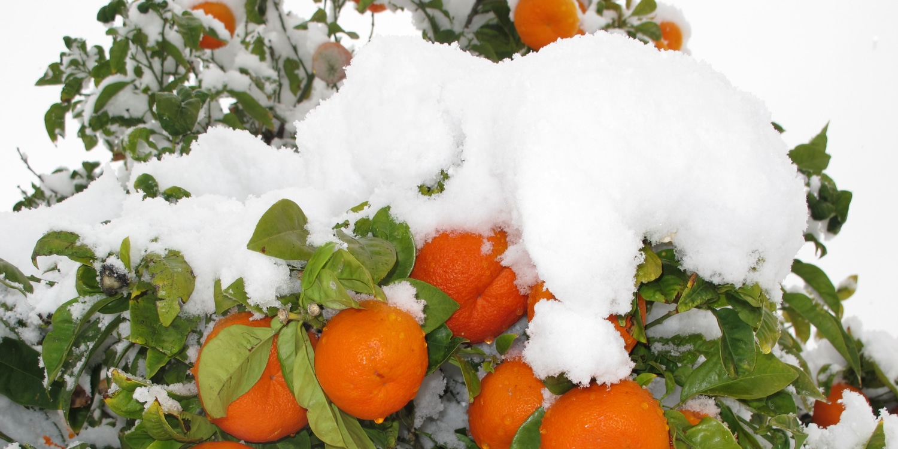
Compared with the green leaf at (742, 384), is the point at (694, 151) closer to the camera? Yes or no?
Yes.

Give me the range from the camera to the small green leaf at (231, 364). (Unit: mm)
358 mm.

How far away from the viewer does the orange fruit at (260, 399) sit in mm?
375 mm.

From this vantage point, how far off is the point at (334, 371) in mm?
347 mm.

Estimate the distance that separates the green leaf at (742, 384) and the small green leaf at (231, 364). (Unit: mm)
302 mm.

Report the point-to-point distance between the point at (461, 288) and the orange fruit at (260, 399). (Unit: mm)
133 mm.

